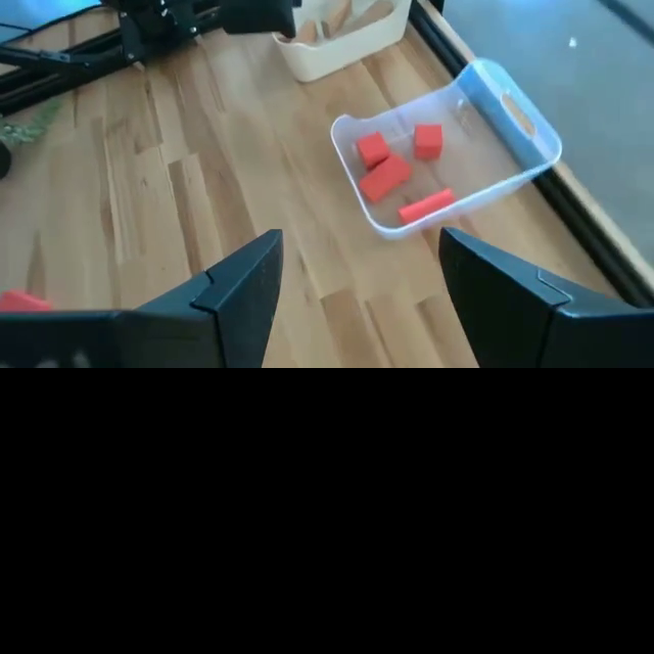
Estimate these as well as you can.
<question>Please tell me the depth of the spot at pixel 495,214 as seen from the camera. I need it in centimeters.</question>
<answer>I'd estimate 37 cm.</answer>
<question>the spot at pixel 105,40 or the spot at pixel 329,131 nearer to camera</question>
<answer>That would be the spot at pixel 329,131.</answer>
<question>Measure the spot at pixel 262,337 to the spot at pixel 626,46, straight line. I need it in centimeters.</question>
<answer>I get 201 cm.</answer>
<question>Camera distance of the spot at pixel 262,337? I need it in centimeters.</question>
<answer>The depth is 9 cm.</answer>
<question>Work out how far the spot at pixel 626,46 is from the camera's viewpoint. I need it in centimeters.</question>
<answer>The camera is 146 cm from the spot at pixel 626,46.</answer>
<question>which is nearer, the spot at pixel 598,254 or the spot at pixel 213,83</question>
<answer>Going with the spot at pixel 598,254.</answer>
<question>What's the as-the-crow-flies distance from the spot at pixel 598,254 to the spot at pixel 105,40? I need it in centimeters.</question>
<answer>~77 cm</answer>
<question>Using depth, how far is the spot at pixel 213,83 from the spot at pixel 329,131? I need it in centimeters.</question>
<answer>It's about 21 cm.</answer>
